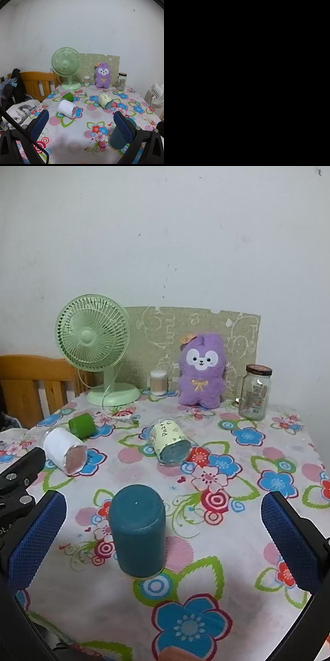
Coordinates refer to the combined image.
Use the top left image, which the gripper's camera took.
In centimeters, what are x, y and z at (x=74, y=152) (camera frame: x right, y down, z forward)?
(-2.1, 21.2, 16.1)

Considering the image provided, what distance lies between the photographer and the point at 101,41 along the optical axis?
626 millimetres

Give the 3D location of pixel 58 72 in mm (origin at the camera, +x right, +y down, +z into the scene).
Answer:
(-170, -68, 547)

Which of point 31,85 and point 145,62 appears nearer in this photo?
point 145,62

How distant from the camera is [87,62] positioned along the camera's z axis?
0.705 metres

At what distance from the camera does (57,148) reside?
170 mm

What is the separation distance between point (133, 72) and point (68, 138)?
79.0cm

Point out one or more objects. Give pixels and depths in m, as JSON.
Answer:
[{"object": "cup", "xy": [120, 137], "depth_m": 0.145}]

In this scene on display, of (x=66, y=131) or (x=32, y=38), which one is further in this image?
(x=32, y=38)

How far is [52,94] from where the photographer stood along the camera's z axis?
533 mm

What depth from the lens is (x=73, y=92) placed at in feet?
1.857

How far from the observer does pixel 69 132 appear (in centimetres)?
24.1

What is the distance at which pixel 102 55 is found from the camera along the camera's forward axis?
665 millimetres

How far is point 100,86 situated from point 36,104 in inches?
23.44

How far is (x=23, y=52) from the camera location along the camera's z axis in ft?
2.346

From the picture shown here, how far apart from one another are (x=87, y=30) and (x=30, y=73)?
75.6cm

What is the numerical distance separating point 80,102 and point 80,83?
35.2 centimetres

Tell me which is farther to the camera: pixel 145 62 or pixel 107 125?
pixel 145 62
